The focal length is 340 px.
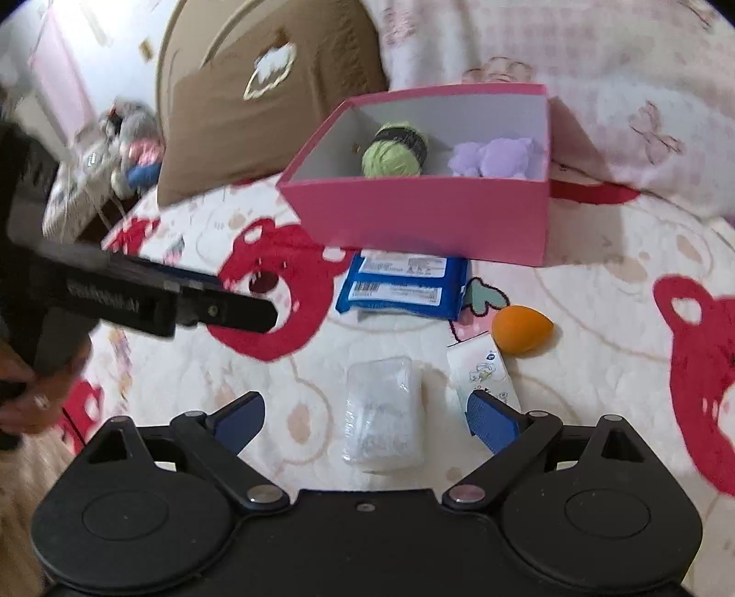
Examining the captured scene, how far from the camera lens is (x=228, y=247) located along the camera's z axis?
515 millimetres

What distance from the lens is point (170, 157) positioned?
2.195 feet

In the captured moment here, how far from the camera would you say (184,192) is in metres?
0.682

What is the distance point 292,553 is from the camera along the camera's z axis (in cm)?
4.3

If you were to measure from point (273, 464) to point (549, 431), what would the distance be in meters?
0.263

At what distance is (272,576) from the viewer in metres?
0.038

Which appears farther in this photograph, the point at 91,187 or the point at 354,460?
the point at 91,187

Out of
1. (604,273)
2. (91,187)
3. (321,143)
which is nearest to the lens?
(604,273)

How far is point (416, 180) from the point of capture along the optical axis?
0.895 feet

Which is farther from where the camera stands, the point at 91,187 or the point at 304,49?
the point at 91,187

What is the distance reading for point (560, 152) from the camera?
34.8 cm

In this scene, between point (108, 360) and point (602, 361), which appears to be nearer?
point (602, 361)

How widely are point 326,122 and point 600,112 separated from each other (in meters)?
0.350

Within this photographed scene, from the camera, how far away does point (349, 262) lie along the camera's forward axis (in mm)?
400

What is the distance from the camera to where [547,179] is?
0.220m

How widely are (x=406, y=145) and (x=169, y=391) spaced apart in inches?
16.93

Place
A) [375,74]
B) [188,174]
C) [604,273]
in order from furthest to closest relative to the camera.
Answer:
[188,174] > [375,74] > [604,273]

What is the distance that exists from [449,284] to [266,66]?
0.522 meters

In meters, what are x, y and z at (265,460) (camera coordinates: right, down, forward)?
(-0.091, 0.131, 0.285)

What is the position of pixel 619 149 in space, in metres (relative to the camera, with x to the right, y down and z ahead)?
(0.295, -0.196, 0.279)

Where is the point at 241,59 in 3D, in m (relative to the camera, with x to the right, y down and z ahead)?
(-0.252, -0.527, 0.517)

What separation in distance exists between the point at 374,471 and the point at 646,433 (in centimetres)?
22.1

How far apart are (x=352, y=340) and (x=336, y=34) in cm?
46.9
